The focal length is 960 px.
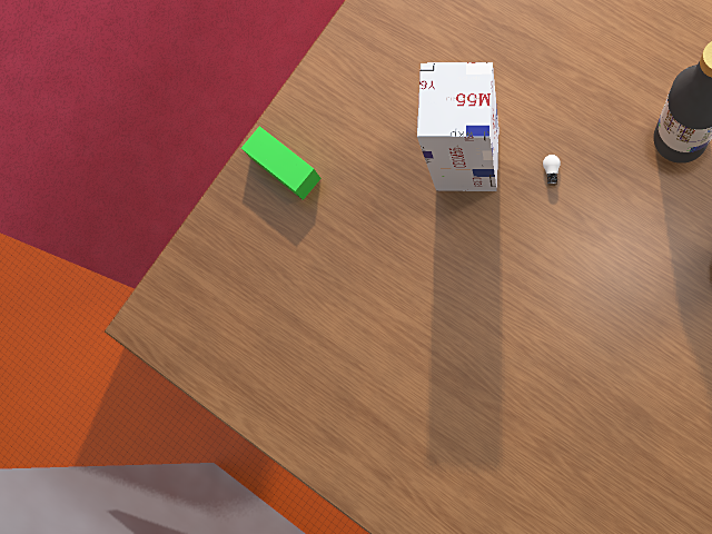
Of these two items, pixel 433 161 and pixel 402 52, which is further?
pixel 402 52

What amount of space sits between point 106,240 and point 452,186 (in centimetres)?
82.3

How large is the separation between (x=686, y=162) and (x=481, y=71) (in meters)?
0.30

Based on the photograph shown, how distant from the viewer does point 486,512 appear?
1.03m

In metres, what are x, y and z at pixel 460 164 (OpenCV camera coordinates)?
(0.108, -0.107, 0.999)

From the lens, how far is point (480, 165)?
39.31 inches

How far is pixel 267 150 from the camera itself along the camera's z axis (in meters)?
1.11

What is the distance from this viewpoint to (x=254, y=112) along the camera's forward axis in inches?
74.59

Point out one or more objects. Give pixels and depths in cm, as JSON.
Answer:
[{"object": "box", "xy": [458, 126], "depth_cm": 91.4}, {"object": "bottle", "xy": [696, 105], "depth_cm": 91.5}, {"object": "block", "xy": [280, 162], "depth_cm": 110.6}]

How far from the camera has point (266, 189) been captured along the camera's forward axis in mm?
1146

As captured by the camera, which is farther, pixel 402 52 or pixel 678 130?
pixel 402 52

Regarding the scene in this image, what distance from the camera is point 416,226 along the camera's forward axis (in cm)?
110.5

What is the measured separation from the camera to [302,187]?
1106 millimetres

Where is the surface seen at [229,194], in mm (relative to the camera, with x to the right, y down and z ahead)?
(-150, -87, 1153)

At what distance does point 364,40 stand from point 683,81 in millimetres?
401

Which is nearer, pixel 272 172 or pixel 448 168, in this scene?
pixel 448 168

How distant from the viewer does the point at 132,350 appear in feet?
3.73

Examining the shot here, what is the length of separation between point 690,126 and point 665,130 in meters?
0.06
